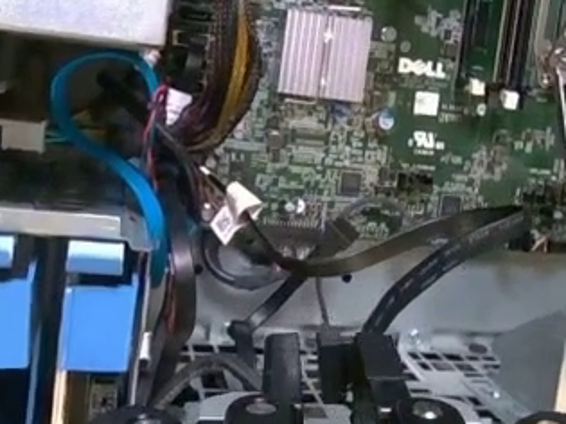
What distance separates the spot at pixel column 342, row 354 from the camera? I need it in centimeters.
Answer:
about 16.4 cm
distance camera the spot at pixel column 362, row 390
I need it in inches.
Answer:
about 5.6 in
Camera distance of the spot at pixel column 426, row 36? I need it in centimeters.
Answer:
about 35.8 cm
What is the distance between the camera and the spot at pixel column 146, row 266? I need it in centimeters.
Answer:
about 21.5 cm
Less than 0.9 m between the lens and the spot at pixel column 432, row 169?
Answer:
yes
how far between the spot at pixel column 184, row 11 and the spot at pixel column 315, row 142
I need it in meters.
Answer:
about 0.092 m
